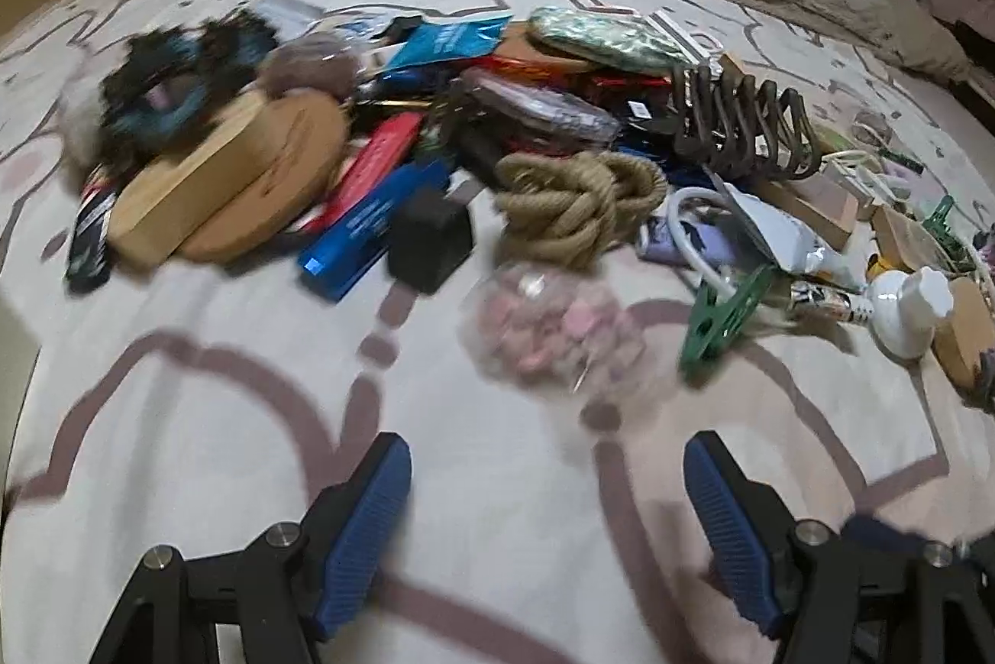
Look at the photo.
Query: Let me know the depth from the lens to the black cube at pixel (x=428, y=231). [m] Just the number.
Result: 0.160
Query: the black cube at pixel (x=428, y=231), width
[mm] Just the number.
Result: 31
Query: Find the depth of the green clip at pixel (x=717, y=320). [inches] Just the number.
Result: 6.5
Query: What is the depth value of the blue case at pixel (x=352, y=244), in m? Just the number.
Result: 0.164
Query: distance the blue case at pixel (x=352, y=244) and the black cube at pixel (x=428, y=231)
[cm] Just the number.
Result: 3.2
